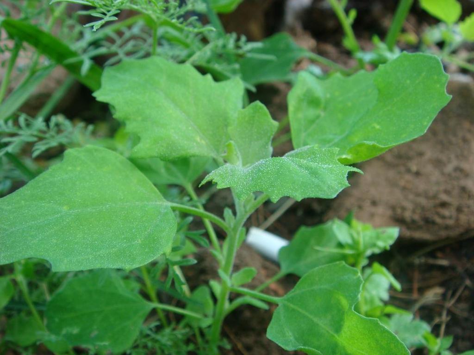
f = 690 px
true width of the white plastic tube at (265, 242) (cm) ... 0.9
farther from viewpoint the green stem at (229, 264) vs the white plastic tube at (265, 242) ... white plastic tube
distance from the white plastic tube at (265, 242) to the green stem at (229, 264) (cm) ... 5.5
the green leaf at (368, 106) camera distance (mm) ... 213
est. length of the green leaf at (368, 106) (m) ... 0.047
